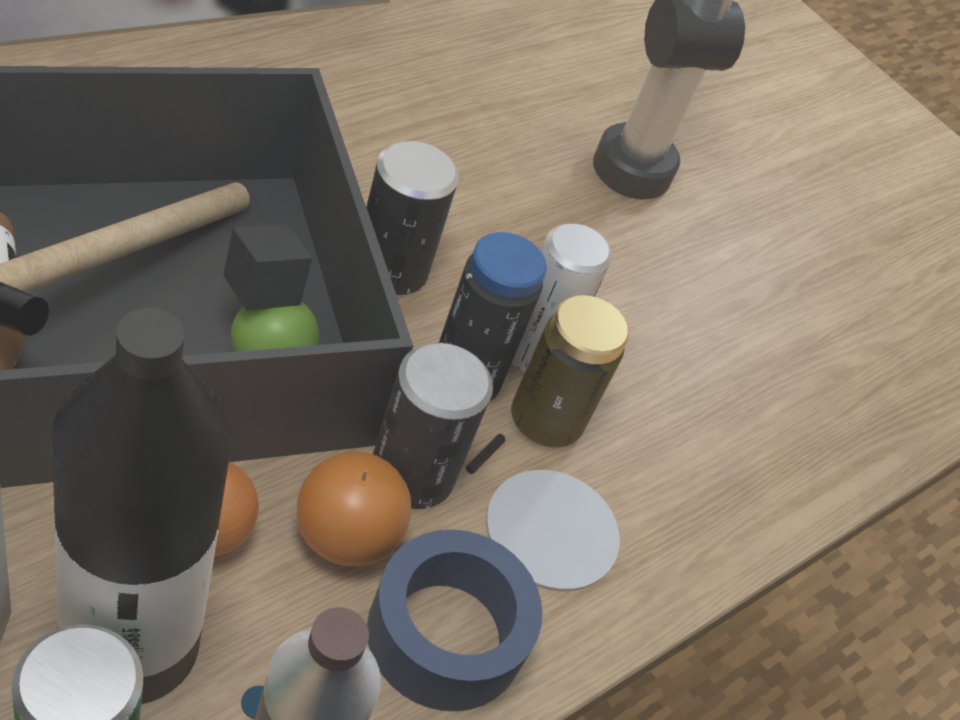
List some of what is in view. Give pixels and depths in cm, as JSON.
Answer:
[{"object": "cube", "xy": [267, 266], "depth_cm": 87.3}, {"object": "jar", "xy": [496, 301], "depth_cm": 88.5}]

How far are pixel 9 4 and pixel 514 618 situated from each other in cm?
76.1

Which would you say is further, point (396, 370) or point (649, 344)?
point (649, 344)

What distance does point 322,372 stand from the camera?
84.1 centimetres

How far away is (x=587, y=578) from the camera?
2.958ft

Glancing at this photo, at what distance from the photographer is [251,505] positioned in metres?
0.816

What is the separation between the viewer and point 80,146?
99.7 centimetres

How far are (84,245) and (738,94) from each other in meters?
0.773

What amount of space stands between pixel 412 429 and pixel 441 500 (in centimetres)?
9.4

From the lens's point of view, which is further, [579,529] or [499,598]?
[579,529]

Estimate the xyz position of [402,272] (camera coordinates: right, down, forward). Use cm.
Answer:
(-6.4, -7.2, 101.2)

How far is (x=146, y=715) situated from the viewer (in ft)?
2.501

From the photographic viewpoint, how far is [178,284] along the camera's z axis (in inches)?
38.77

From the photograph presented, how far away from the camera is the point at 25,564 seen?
31.71 inches

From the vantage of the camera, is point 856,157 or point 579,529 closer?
point 579,529

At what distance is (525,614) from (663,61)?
0.526 meters

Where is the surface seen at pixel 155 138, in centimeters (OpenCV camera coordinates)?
(-26.9, -18.4, 101.3)

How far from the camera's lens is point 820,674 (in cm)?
188.4
